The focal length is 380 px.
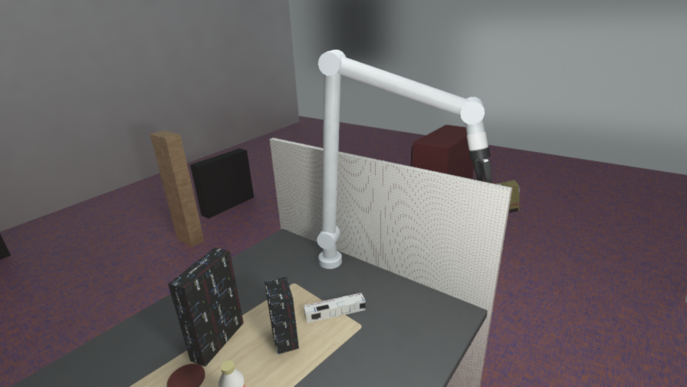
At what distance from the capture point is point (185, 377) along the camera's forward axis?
1.027 metres

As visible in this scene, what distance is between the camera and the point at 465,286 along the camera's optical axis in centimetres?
124.0

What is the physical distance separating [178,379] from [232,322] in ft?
0.667

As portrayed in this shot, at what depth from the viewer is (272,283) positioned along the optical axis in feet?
3.560

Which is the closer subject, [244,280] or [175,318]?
[175,318]

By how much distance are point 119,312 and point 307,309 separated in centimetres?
170.6

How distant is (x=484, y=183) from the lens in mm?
1082

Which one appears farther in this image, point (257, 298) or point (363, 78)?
point (257, 298)

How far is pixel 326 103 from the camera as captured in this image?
3.940ft

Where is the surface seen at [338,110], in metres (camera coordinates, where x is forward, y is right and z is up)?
(1.216, -0.016, 0.268)

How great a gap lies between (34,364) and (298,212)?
1661 mm

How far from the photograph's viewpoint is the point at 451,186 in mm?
1142

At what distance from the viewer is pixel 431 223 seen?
1233mm

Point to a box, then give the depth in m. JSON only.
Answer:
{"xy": [282, 315], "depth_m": 1.039}

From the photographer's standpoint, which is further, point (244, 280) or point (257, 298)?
point (244, 280)

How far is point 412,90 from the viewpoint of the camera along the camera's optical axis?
1.141m

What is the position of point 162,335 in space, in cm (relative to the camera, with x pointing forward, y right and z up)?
(117.7, -56.2, -44.1)

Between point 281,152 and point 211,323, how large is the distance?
746 mm
